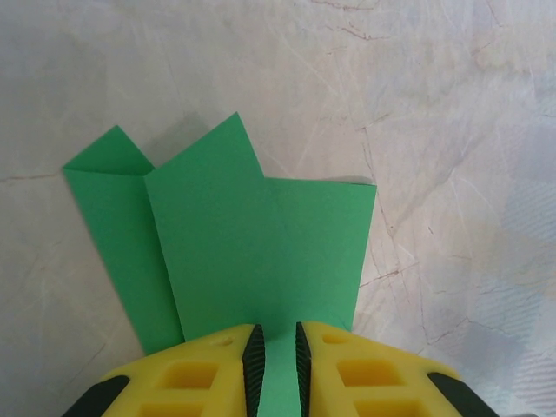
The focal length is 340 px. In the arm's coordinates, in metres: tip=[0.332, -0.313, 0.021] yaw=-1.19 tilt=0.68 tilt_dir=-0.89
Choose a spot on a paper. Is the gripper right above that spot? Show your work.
Paper: at (252, 243)
Going straight down, the gripper lands at: (271, 335)
Gap right in the image ≈ -0.006 m
Gap up in the image ≈ 0.028 m
Image right, in the arm's axes = (cos(yaw), sin(yaw)) = (cos(-1.19), sin(-1.19)) = (0.372, -0.928)
Image up, in the arm's axes = (-sin(yaw), cos(yaw)) = (0.928, 0.372)
Move = gap right * image right + gap up * image up = -0.006 * (0.372, -0.928) + 0.028 * (0.928, 0.372) = (0.024, 0.016) m
New position = tip + move = (0.332, -0.313) + (0.024, 0.016) = (0.356, -0.297) m
Length of the move = sqrt(0.024^2 + 0.016^2) = 0.029 m
Lined up (within 0.02 m)? 0.029 >= 0.02, so no
